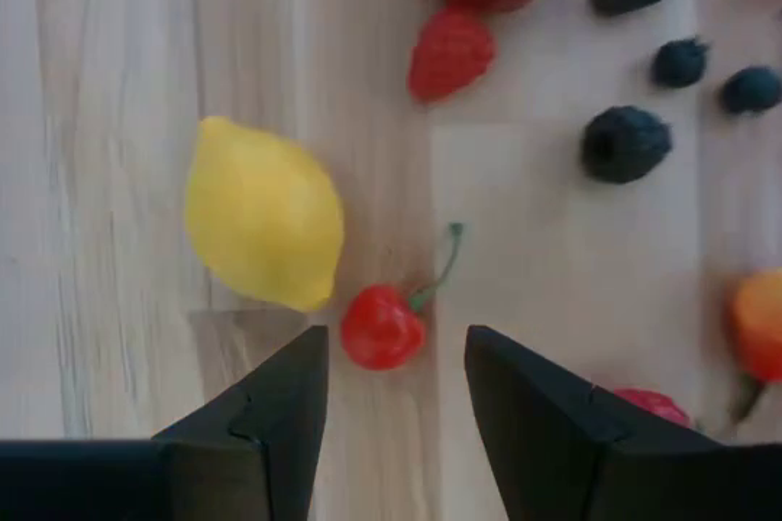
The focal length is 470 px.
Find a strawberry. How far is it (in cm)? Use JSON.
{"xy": [449, 51], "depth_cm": 13.6}
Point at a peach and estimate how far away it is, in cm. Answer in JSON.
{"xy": [778, 322], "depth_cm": 13.0}
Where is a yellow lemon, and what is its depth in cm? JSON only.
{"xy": [261, 216], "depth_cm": 11.8}
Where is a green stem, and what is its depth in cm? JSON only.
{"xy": [420, 300], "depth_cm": 15.4}
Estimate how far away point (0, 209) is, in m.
0.16
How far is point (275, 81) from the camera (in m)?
0.15
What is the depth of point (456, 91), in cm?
15.2
